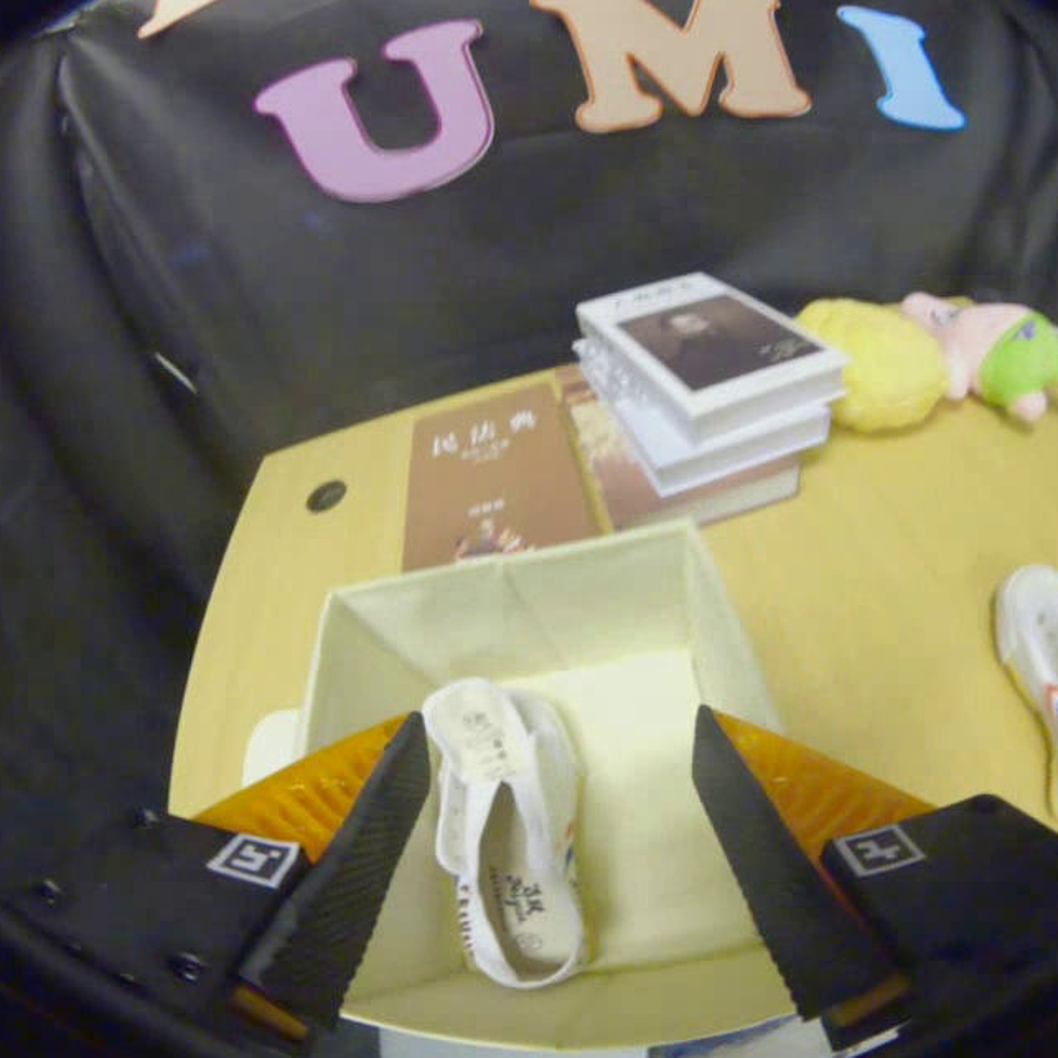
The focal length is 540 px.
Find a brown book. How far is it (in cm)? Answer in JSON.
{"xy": [500, 501], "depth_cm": 46.7}
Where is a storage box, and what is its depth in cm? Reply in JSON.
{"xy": [595, 620], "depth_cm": 30.5}
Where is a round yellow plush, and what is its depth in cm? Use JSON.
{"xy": [895, 378], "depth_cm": 42.4}
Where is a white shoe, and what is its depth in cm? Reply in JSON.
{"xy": [508, 757], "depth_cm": 24.7}
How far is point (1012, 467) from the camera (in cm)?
41.3
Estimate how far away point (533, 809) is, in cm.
22.6
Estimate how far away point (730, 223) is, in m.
0.65
